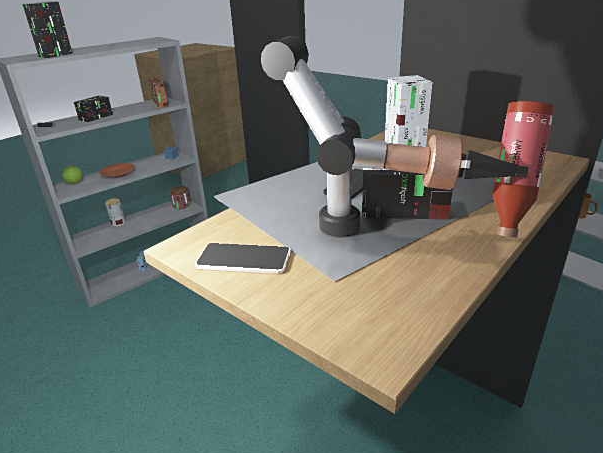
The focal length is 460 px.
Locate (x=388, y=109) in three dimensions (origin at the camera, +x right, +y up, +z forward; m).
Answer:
(0.200, 0.270, 1.059)

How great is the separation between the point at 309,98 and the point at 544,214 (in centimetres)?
51.8

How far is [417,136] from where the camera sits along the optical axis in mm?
1040

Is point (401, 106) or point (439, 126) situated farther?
point (439, 126)

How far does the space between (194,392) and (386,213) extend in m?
1.135

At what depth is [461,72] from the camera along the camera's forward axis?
1.228m

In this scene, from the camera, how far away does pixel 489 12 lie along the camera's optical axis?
112.6 cm

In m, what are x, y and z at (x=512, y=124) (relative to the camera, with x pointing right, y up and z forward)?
(0.313, 0.151, 0.682)

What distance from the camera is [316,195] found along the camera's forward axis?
39.08 inches

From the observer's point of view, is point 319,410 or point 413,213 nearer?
point 413,213

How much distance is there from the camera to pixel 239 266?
2.492 ft

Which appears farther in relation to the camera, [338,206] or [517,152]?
[338,206]

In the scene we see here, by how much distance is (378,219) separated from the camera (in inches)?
35.04

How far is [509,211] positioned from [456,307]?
170mm

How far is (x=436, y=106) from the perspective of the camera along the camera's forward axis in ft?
4.307

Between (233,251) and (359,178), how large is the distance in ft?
1.244

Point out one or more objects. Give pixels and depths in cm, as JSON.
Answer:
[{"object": "box", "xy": [402, 196], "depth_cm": 86.6}, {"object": "phone", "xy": [244, 258], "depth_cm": 78.0}, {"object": "bottle", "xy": [521, 152], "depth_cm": 67.4}]

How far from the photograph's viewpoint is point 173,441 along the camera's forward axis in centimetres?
148.8
